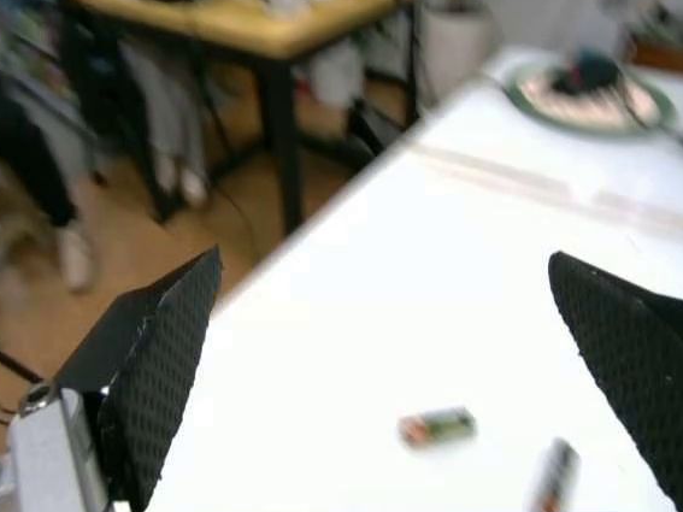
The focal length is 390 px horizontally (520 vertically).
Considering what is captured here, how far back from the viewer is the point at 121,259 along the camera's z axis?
1.715 metres

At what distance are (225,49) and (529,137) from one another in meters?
0.882

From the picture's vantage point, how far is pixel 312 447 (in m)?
0.252

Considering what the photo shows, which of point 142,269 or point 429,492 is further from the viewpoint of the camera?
point 142,269

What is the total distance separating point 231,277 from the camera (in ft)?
5.351

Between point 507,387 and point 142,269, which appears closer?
point 507,387

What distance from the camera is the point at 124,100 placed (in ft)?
5.098

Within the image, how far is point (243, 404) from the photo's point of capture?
277 millimetres

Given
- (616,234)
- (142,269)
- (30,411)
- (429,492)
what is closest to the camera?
(30,411)

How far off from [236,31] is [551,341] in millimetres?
1003

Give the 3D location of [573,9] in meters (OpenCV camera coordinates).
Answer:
(1.228, -0.978, 2.034)

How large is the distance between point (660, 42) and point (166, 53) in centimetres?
198.5

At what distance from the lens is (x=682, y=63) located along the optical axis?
1.553 meters

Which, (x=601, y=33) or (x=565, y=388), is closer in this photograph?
(x=565, y=388)

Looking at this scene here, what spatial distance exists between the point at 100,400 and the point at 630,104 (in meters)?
0.707

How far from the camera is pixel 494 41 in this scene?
2073 mm

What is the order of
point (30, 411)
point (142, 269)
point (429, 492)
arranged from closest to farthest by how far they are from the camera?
point (30, 411)
point (429, 492)
point (142, 269)

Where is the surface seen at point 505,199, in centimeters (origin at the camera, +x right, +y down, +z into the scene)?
(17.9, -4.6, 42.5)

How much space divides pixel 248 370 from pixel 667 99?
0.660 meters

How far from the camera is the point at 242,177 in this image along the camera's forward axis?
85.99 inches

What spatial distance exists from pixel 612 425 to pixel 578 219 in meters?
0.193

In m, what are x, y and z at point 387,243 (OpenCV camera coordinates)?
(0.045, -0.008, 0.384)

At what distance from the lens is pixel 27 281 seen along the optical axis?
162.3 centimetres
